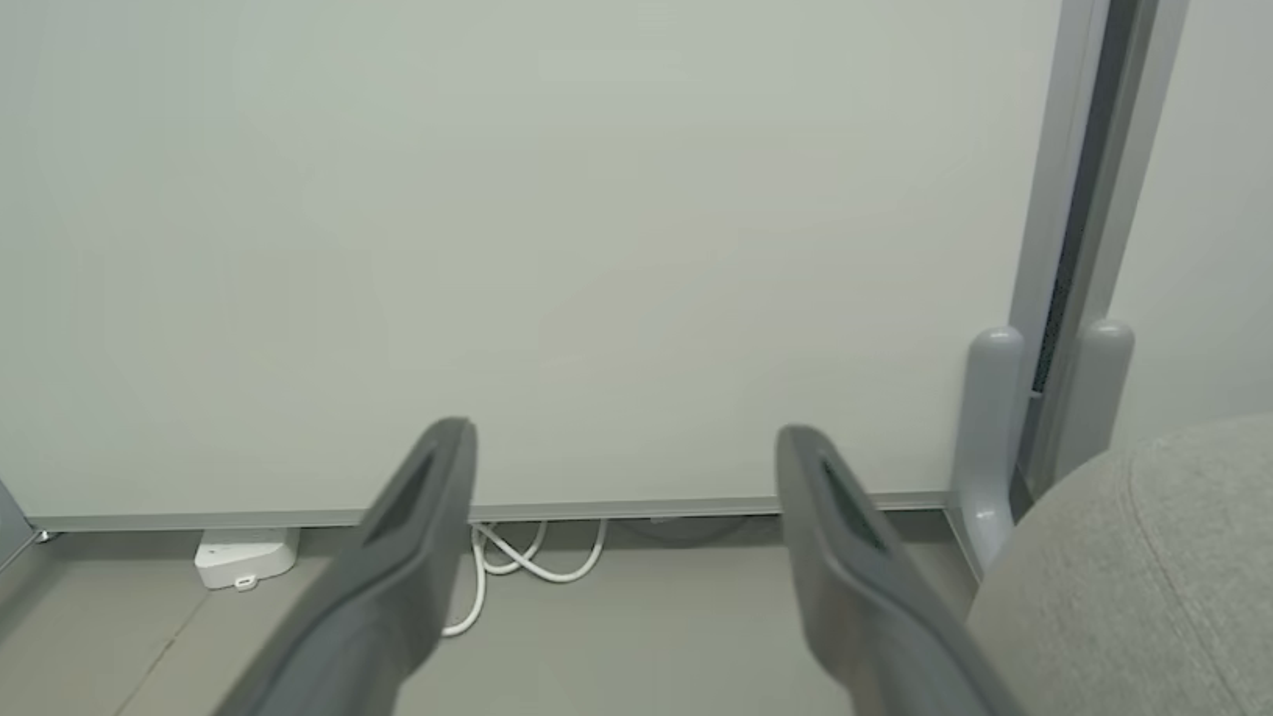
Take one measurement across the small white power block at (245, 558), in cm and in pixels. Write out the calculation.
Physical span: about 10.1 cm
Edges: (194, 560), (295, 558)
Span in the image = sqrt((295 - 194)^2 + (560 - 558)^2) = 101 px
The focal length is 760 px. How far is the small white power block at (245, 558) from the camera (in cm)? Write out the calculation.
Distance from the camera = focal length * physical span / span in the image = 760 * 10.1 / 101 = 76.0 cm
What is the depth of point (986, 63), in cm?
47.8
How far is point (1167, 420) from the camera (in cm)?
61.9
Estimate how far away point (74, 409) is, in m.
0.694
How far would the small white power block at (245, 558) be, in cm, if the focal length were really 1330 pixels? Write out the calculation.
Distance from the camera = focal length * physical span / span in the image = 1330 * 10.1 / 101 = 133.0 cm
